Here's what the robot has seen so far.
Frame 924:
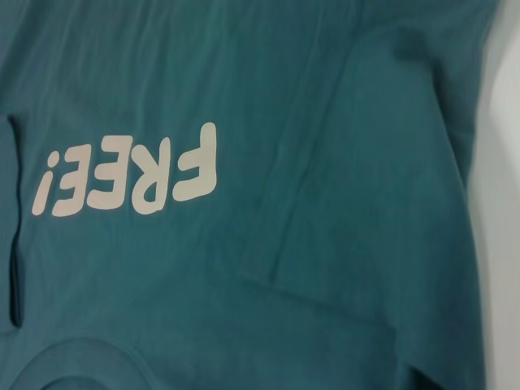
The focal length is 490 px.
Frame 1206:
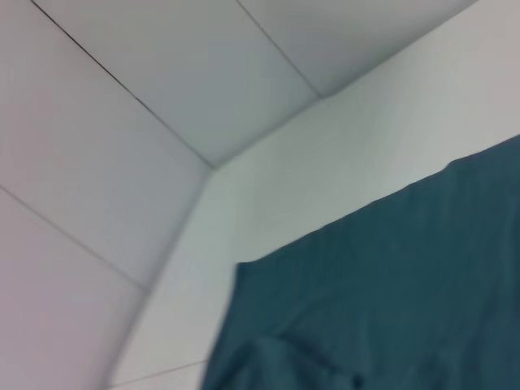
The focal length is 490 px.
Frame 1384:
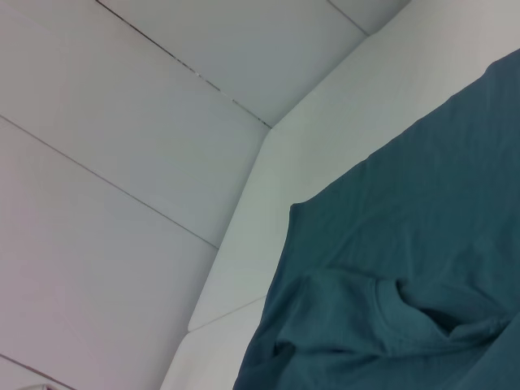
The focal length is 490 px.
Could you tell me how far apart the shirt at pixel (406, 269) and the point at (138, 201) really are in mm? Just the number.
750
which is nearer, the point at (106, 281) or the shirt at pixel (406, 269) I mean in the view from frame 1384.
shirt at pixel (406, 269)
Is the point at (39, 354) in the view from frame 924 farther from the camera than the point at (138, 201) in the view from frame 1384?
No.
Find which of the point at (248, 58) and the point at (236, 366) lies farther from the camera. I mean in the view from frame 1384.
point at (248, 58)
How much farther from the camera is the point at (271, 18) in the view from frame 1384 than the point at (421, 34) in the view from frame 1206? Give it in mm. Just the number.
193
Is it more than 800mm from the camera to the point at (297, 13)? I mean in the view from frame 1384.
Yes.
